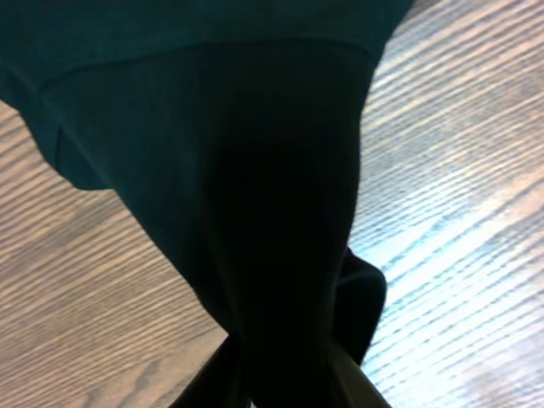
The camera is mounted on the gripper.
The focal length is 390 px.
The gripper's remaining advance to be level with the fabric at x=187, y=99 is 10.6 cm.
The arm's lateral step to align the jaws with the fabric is 4.3 cm left.
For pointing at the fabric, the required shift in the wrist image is up.
